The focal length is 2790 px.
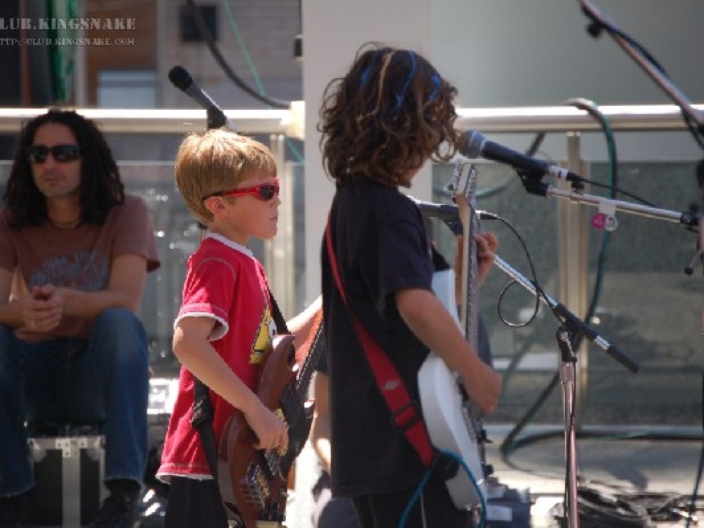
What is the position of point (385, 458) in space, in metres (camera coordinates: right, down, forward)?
(0.07, 0.38, 5.46)

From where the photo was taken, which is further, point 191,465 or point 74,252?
point 74,252

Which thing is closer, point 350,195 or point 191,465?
point 350,195

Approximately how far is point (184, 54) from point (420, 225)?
26.3m

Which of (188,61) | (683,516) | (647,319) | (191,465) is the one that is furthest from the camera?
(188,61)

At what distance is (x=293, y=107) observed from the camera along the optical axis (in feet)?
35.9

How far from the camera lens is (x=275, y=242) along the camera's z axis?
11.1 metres

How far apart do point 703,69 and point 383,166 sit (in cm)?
1270

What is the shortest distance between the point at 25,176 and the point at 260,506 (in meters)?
3.39

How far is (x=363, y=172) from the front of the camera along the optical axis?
5527mm

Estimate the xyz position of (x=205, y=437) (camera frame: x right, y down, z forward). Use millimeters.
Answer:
(-348, 412, 6631)

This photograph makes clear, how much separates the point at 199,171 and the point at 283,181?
172 inches

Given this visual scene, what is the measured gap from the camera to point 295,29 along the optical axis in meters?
30.8

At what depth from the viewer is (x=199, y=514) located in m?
6.83

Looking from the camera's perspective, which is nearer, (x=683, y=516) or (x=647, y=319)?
(x=683, y=516)

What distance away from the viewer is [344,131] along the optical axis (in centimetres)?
559

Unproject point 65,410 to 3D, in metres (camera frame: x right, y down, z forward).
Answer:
(-0.97, 0.50, 9.48)

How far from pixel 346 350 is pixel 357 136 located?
17.1 inches

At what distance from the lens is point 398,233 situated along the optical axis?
5.36 meters

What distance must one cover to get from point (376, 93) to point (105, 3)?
22.9m

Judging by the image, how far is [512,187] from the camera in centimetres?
1124

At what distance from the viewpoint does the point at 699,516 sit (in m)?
9.84

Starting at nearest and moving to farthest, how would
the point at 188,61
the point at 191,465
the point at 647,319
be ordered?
the point at 191,465 → the point at 647,319 → the point at 188,61
